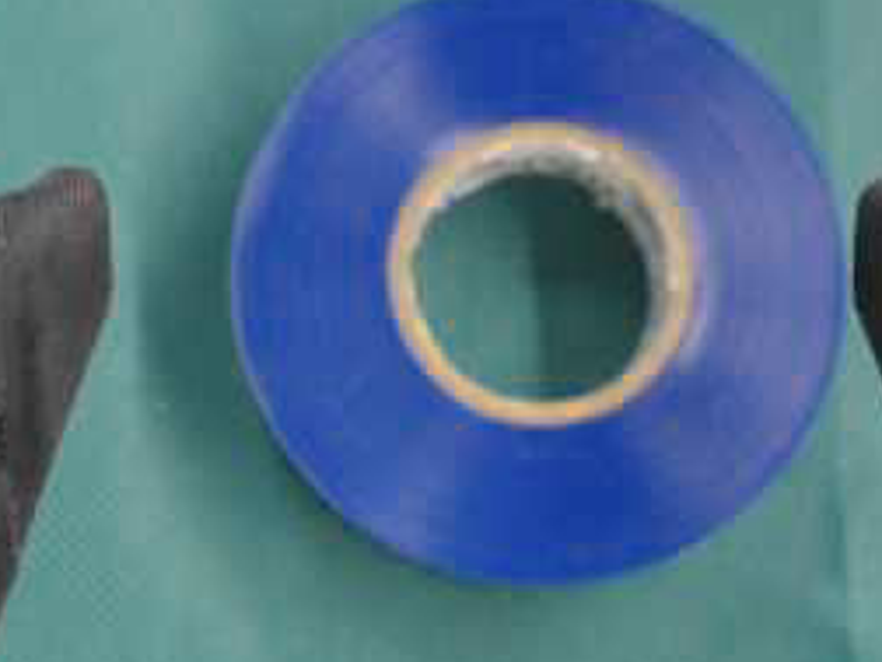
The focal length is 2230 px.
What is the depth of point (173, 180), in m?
0.284
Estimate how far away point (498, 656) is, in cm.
27.3
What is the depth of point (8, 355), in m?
0.143
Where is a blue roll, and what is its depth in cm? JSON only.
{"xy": [491, 82], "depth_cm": 27.0}
